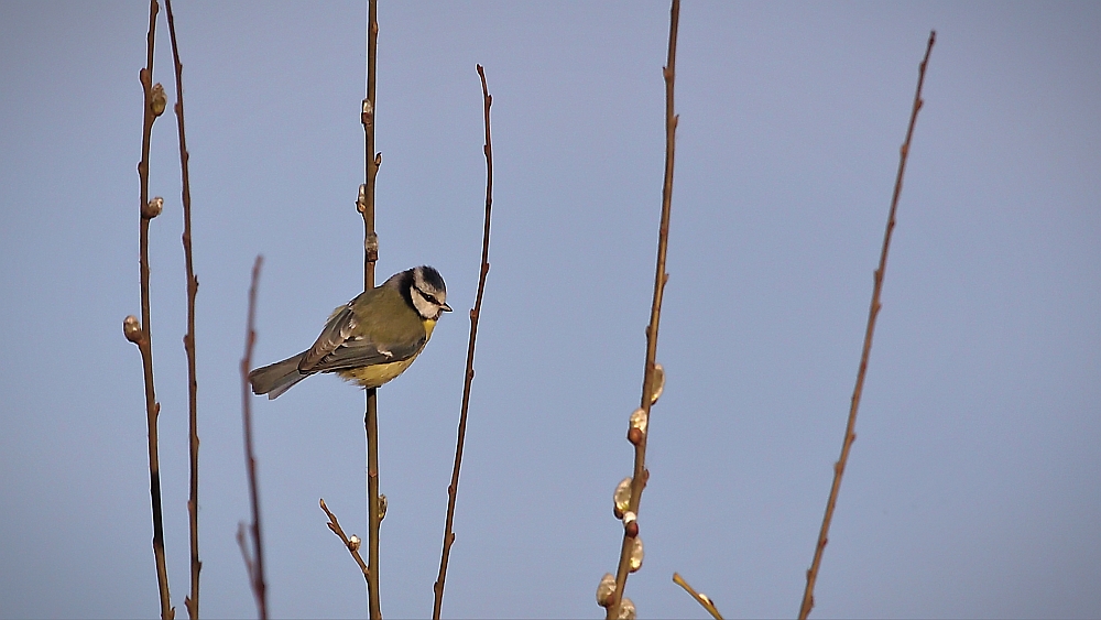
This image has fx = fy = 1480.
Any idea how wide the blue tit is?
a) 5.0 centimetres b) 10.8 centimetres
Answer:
a
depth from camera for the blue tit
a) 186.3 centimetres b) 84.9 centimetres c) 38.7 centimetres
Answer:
b
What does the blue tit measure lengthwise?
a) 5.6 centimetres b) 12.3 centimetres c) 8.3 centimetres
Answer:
b
